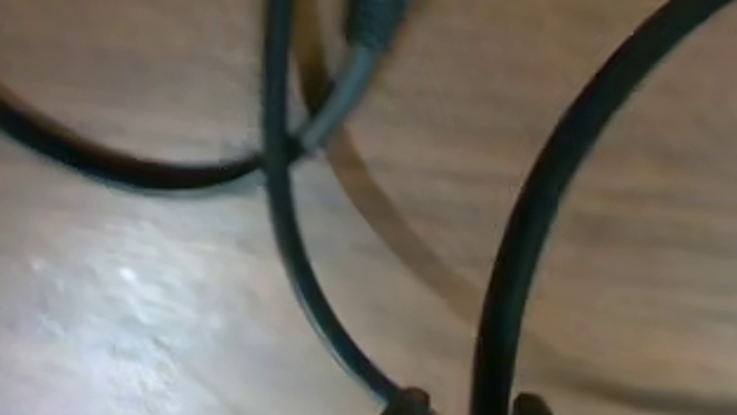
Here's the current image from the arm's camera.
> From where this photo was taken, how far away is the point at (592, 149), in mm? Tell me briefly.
Estimated at 156 millimeters.
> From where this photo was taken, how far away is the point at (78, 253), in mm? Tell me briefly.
Estimated at 219 millimeters.
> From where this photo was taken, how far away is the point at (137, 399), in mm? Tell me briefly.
Estimated at 237 millimeters.
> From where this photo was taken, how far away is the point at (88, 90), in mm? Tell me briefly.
Estimated at 193 millimeters.
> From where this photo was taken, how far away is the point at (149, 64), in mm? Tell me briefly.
Estimated at 184 millimeters.
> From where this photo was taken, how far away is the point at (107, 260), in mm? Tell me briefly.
Estimated at 216 millimeters.
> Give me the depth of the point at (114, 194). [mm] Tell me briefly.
Approximately 205 millimeters.
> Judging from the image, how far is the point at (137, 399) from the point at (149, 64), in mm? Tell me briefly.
Close to 104 millimeters.
